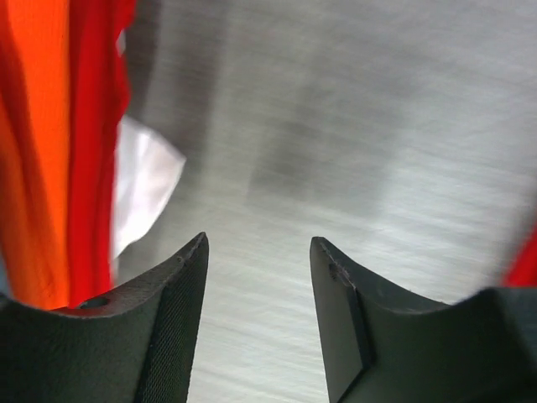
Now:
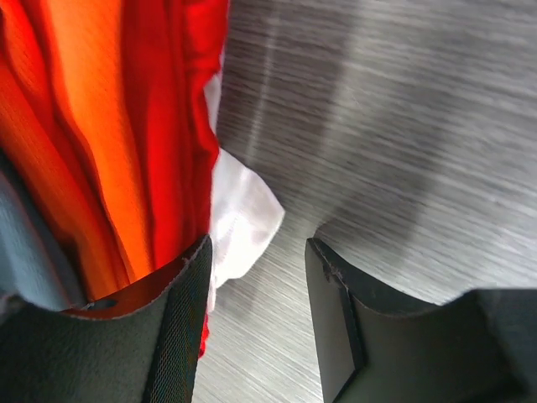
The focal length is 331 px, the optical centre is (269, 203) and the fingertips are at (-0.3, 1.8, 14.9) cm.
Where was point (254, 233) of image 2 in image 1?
[153, 189]
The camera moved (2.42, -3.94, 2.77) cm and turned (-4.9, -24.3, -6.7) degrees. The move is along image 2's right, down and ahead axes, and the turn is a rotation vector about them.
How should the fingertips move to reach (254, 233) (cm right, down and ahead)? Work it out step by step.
Same point in image 1: (153, 189)
Lens distortion: small
Corrected for the turn = (153, 189) rotated by (4.9, 24.3, 6.7) degrees = (301, 157)
Disparity in y = 157 − 233 = -76 px
Pixels from centre = 157 − 203 = -46 px
Depth = (focal length × move down − pixels from centre × move ahead) / disparity = (331 × (-3.94) − (-46) × 2.77) / (-76) = (-1304.14 − (-127.42)) / (-76) = -1176.72 / (-76) = 15.5 cm
Right of the camera = (x − centre x) × depth / focal length = (254 − 269) × 15.5 / 331 = -0.7 cm
Down from the camera = (y − centre y) × depth / focal length = (233 − 203) × 15.5 / 331 = 1.4 cm
From the fingertips = (right, down, depth) − fingertips = (-0.7, 1.4, 15.5) − (-0.3, 1.8, 14.9) = (-0.4, -0.4, 0.6) cm
Between the fingers? maybe
